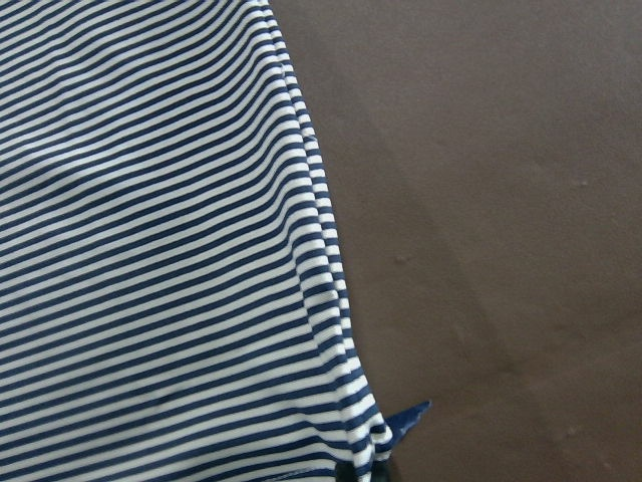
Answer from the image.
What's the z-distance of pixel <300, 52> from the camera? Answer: ~21.2 cm
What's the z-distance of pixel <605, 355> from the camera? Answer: ~16.9 cm
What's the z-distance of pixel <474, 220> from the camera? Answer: ~18.5 cm
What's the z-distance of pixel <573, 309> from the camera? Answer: ~17.4 cm
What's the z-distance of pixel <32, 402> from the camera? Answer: ~20.1 cm
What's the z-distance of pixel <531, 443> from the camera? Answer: ~16.9 cm
